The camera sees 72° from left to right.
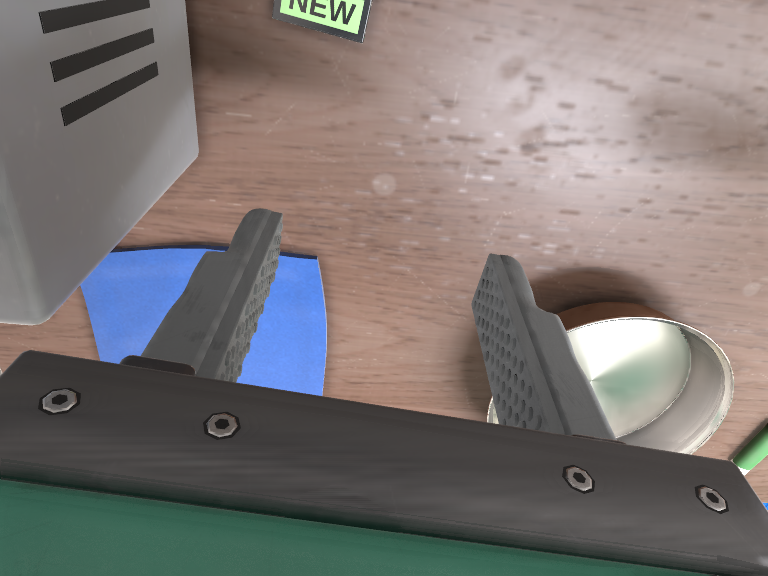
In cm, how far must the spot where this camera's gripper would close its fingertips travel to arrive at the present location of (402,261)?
15.7

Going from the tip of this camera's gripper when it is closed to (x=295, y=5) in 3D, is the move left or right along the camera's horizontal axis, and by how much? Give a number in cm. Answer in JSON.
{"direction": "left", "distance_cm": 4.0}

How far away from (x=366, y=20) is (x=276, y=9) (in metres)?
0.042

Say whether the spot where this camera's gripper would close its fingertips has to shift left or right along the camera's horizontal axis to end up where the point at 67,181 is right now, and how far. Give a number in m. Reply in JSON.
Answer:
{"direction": "left", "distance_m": 0.092}

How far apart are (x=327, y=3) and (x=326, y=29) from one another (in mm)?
11

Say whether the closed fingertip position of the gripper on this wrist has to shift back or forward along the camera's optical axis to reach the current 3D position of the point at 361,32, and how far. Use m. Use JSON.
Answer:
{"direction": "forward", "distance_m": 0.084}

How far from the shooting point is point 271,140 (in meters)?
0.281

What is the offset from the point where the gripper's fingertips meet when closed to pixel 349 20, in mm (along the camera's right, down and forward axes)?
(-15, -116, 81)

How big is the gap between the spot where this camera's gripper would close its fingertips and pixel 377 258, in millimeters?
155

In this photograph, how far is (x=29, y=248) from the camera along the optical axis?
13.9cm

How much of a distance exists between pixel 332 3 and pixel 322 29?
1.2cm

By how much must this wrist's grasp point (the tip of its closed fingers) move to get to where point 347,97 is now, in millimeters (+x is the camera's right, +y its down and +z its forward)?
(-18, -89, 104)

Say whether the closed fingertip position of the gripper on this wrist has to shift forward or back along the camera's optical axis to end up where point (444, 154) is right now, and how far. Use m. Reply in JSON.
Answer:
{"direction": "forward", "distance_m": 0.120}

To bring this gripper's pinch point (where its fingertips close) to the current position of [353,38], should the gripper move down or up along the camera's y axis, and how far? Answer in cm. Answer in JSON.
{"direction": "up", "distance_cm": 11.0}

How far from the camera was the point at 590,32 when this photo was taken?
25.1cm

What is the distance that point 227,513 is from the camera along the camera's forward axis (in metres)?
0.061

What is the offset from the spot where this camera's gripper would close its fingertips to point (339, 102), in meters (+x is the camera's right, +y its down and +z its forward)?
(-0.022, -0.086, 0.105)

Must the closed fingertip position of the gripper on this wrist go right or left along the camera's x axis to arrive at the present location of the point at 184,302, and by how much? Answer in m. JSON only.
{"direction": "left", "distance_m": 0.041}

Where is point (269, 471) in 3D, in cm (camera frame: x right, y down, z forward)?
(-1.4, 2.3, 6.6)

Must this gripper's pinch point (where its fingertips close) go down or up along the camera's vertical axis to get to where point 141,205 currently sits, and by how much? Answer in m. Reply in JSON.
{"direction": "up", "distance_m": 0.024}
